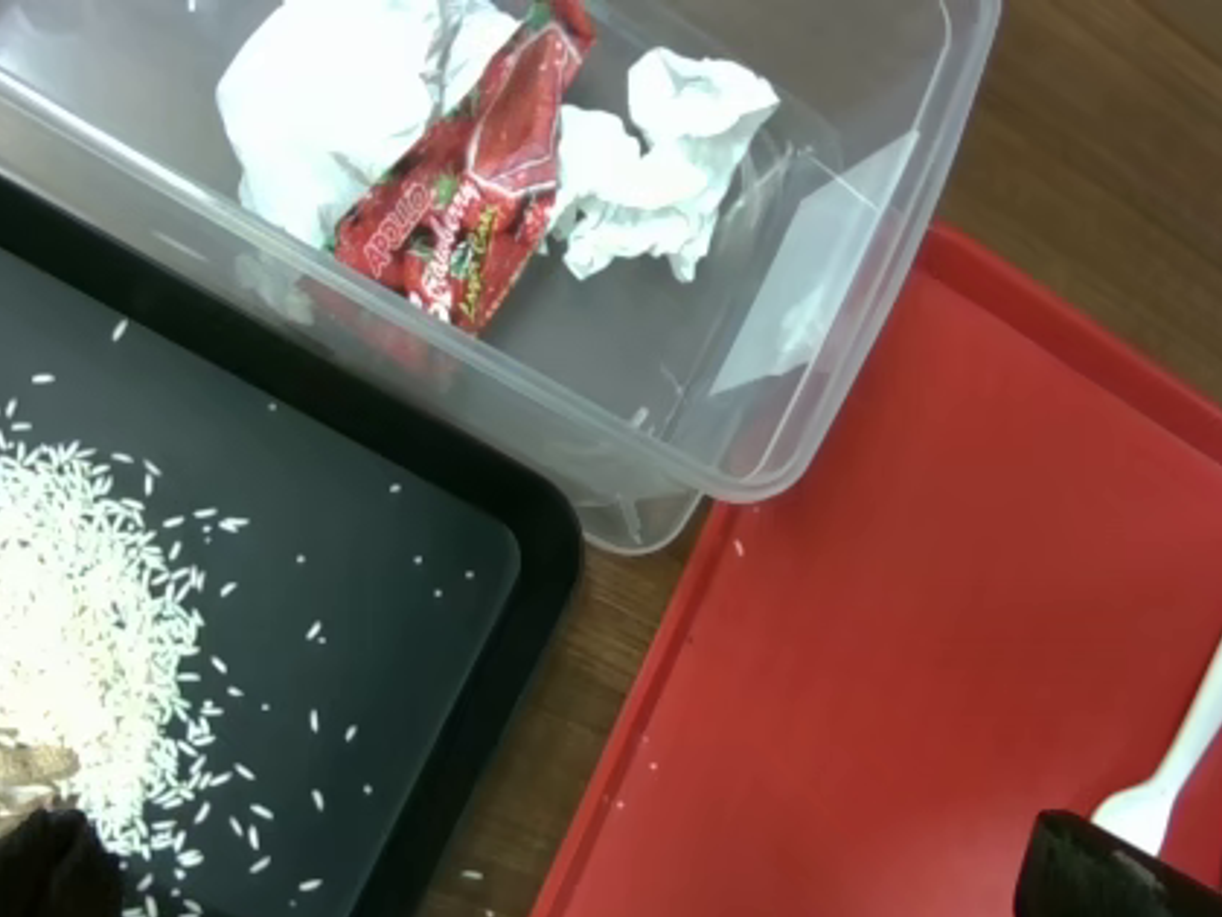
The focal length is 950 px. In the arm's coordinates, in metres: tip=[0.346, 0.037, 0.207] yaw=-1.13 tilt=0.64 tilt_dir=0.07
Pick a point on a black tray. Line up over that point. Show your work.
Black tray: at (408, 542)
Spot straight below the gripper: (391, 716)
Offset right in the picture ≈ 0.003 m
Offset up in the picture ≈ 0.056 m
Picture right, in the arm's axes = (cos(yaw), sin(yaw)) = (cos(-1.13), sin(-1.13)) = (0.427, -0.904)
Picture up, in the arm's axes = (-sin(yaw), cos(yaw)) = (0.904, 0.427)
Move = offset right × picture right + offset up × picture up = 0.003 × (0.427, -0.904) + 0.056 × (0.904, 0.427) = (0.052, 0.021) m
Goal = tip + move = (0.346, 0.037) + (0.052, 0.021) = (0.398, 0.058) m
Length of the move = √(0.052² + 0.021²) = 0.056 m
Lined up to begin with (within 0.02 m)? 0.056 ≥ 0.02, so no
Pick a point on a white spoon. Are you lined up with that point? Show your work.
White spoon: at (1133, 813)
Spot straight below the gripper: (391, 716)
Offset right in the picture ≈ 0.281 m
Offset up in the picture ≈ -0.039 m
Picture right, in the arm's axes = (cos(yaw), sin(yaw)) = (cos(-1.13), sin(-1.13)) = (0.427, -0.904)
Picture up, in the arm's axes = (-sin(yaw), cos(yaw)) = (0.904, 0.427)
Move = offset right × picture right + offset up × picture up = 0.281 × (0.427, -0.904) + (-0.039) × (0.904, 0.427) = (0.085, -0.271) m
Goal = tip + move = (0.346, 0.037) + (0.085, -0.271) = (0.431, -0.234) m
Length of the move = √(0.085² + (-0.271)²) = 0.284 m
Lined up (within 0.02 m)? 0.284 ≥ 0.02, so no
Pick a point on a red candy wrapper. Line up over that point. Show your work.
Red candy wrapper: at (440, 234)
Spot straight below the gripper: (391, 716)
Offset right in the picture ≈ 0.007 m
Offset up in the picture ≈ 0.151 m
Picture right, in the arm's axes = (cos(yaw), sin(yaw)) = (cos(-1.13), sin(-1.13)) = (0.427, -0.904)
Picture up, in the arm's axes = (-sin(yaw), cos(yaw)) = (0.904, 0.427)
Move = offset right × picture right + offset up × picture up = 0.007 × (0.427, -0.904) + 0.151 × (0.904, 0.427) = (0.139, 0.058) m
Goal = tip + move = (0.346, 0.037) + (0.139, 0.058) = (0.485, 0.095) m
Length of the move = √(0.139² + 0.058²) = 0.151 m
Lined up to begin with (within 0.02 m)? 0.151 ≥ 0.02, so no
